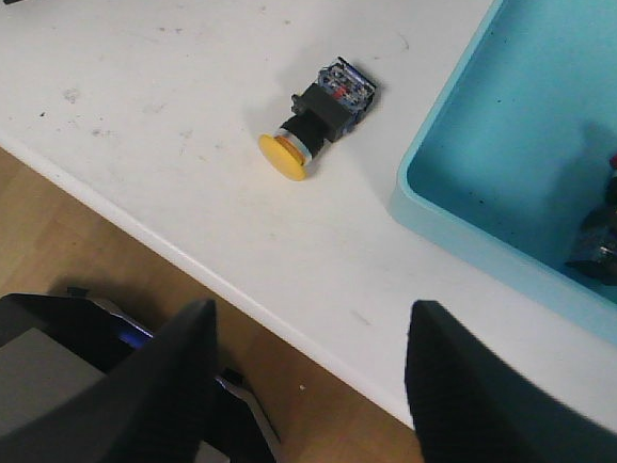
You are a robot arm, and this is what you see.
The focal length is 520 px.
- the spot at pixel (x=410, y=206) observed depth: 0.259 metres
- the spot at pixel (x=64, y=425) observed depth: 0.068 metres
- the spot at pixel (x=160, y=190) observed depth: 0.340 metres
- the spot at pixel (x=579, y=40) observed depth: 0.353 metres
